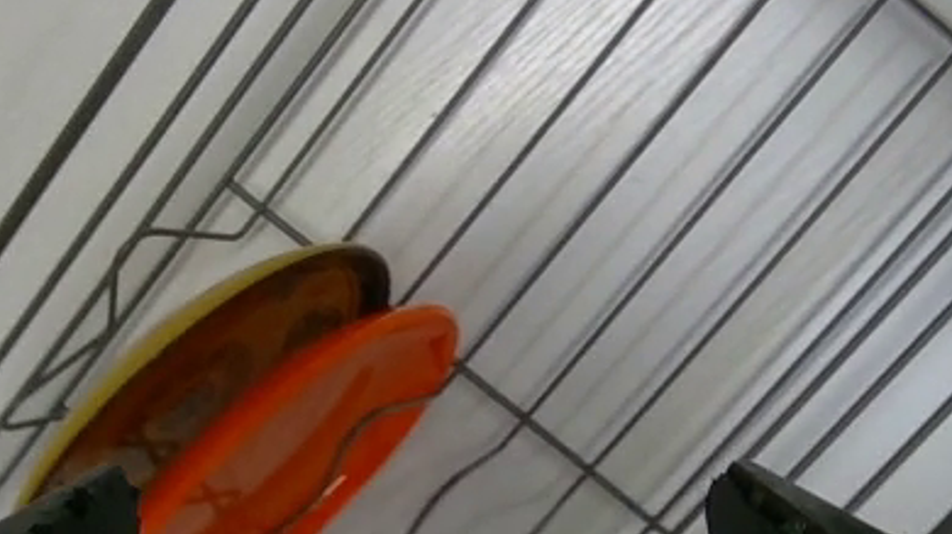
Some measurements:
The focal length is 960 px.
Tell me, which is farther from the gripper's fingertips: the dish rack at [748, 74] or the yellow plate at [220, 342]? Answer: dish rack
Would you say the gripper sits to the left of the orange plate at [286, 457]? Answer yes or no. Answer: No.
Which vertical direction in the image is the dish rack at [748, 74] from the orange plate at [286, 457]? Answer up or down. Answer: up
